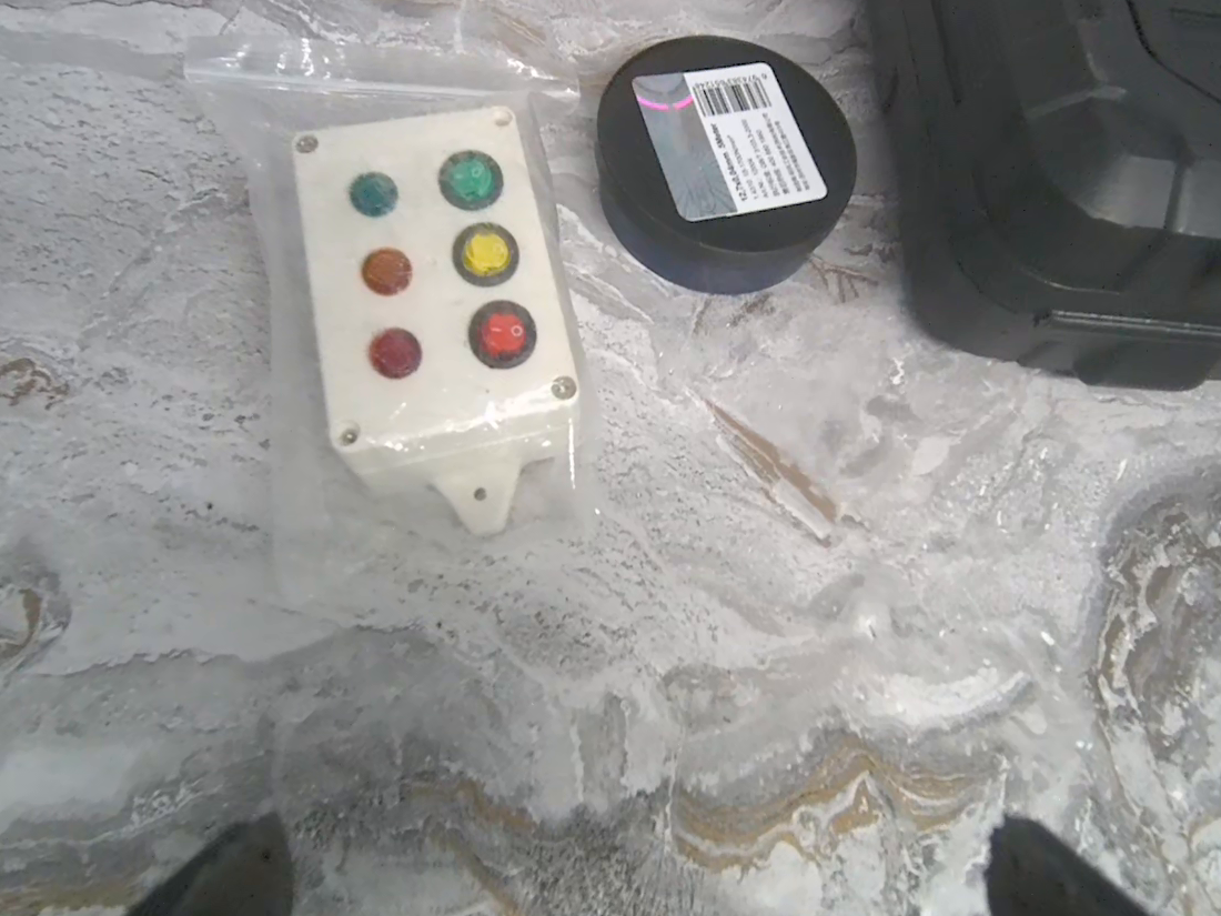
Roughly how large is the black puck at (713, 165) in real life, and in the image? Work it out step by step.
True size ≈ 8.1 cm
Opposite edges: (598, 165), (855, 165)
Apparent size = 855 − 598 = 257 px
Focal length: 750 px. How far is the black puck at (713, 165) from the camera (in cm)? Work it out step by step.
Depth = focal length × true size / apparent size = 750 × 8.1 / 257 = 23.6 cm
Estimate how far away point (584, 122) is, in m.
0.256
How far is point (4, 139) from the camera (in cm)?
22.6
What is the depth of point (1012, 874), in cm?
9.7
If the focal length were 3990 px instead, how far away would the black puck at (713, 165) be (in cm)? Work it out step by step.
Depth = focal length × true size / apparent size = 3990 × 8.1 / 257 = 125.8 cm
